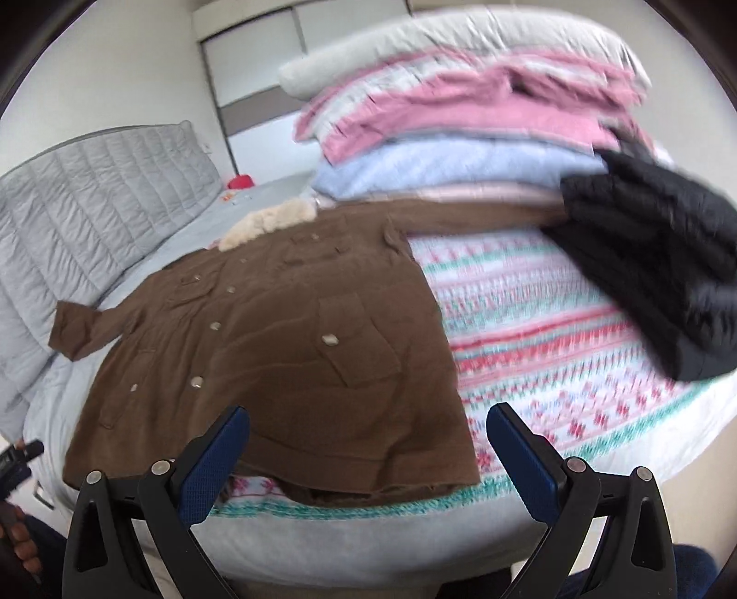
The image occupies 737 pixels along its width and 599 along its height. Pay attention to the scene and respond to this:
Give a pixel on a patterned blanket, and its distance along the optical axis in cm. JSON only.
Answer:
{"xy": [553, 360], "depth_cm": 24.3}

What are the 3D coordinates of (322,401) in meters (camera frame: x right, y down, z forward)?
(-0.038, 0.064, 0.220)

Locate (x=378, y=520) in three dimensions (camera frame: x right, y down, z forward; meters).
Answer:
(0.006, 0.146, 0.173)

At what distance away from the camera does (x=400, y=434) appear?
19.2 centimetres

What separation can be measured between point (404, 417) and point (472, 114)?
1.905 feet

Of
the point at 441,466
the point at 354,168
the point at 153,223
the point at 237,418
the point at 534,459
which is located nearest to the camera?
the point at 534,459

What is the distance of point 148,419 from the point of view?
24.0 centimetres

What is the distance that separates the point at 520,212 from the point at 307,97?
59.6 centimetres

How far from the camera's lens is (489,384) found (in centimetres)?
24.3

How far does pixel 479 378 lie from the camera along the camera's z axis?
0.25m

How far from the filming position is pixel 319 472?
0.18 metres

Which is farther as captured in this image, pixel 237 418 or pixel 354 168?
pixel 354 168

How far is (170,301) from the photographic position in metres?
0.44

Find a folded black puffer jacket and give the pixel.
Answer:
(654, 277)

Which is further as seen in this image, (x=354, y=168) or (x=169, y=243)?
(x=169, y=243)

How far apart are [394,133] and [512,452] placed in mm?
639

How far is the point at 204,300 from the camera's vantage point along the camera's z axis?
1.330 ft

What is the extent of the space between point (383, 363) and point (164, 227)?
3.723 feet

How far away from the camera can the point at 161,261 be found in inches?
28.41
